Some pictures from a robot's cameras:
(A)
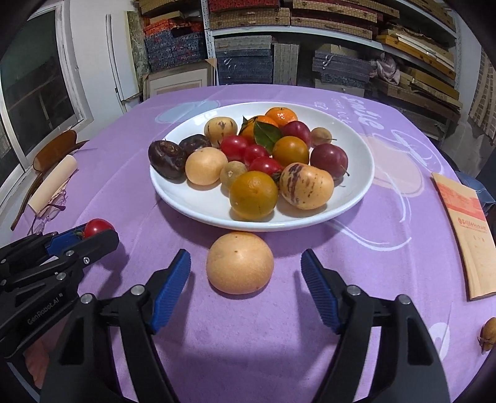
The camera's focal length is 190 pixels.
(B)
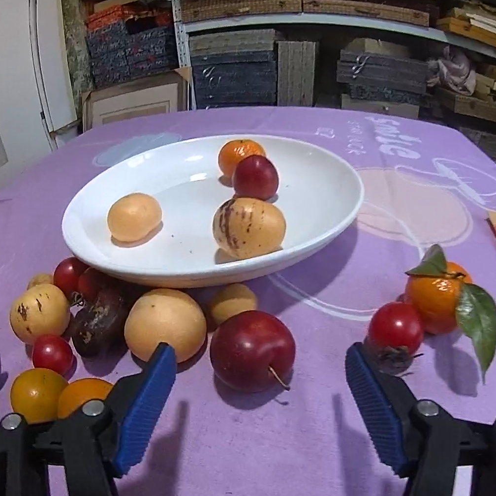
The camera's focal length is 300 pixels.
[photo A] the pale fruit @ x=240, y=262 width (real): 46 mm
